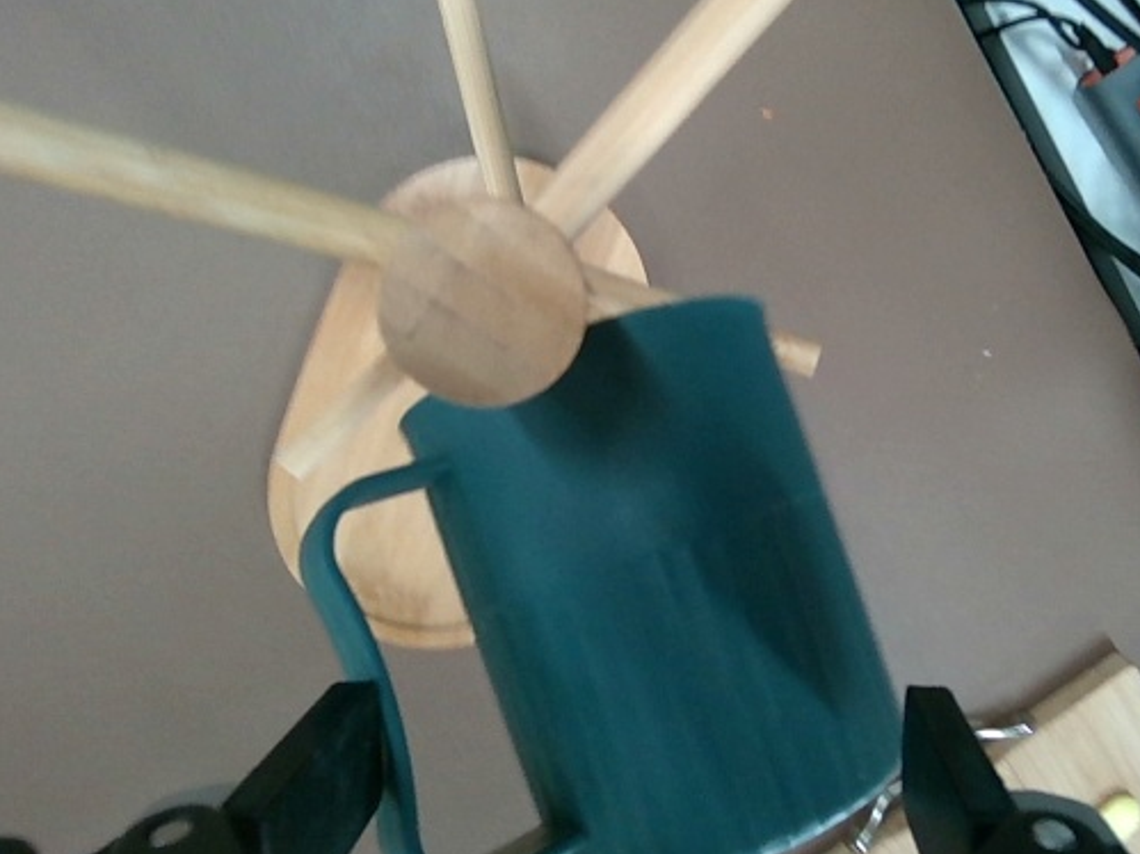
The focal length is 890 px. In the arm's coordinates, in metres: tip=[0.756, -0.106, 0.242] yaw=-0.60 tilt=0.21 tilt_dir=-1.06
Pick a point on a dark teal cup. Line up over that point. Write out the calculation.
Dark teal cup: pixel (677, 642)
Going straight down, the gripper lands at: (641, 737)
Gap right in the image ≈ 0.005 m
Gap up in the image ≈ 0.029 m
Image right, in the arm's axes = (cos(yaw), sin(yaw)) = (cos(-0.60), sin(-0.60)) = (0.825, -0.565)
Image up, in the arm's axes = (-sin(yaw), cos(yaw)) = (0.565, 0.825)
Move = gap right · image right + gap up · image up = 0.005 · (0.825, -0.565) + 0.029 · (0.565, 0.825) = (0.021, 0.021) m
Target = tip + move = (0.756, -0.106) + (0.021, 0.021) = (0.777, -0.085) m
Distance to move = √(0.021² + 0.021²) = 0.030 m
Lined up before moving (within 0.02 m)? 0.030 ≥ 0.02, so no
